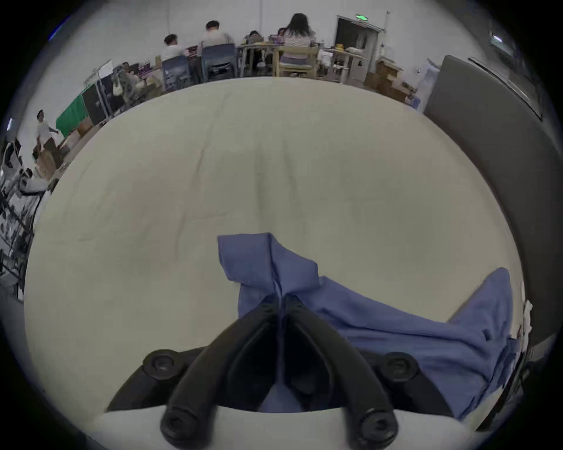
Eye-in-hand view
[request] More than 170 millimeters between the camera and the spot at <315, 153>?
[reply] yes
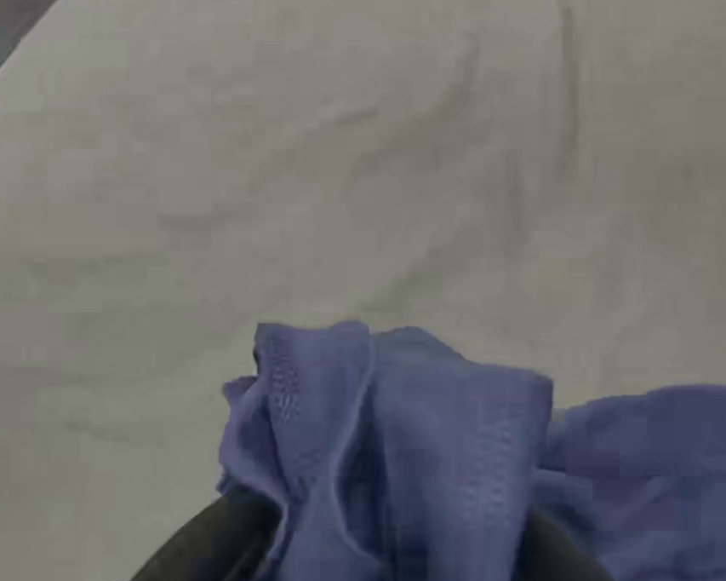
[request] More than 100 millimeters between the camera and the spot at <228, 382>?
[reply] yes
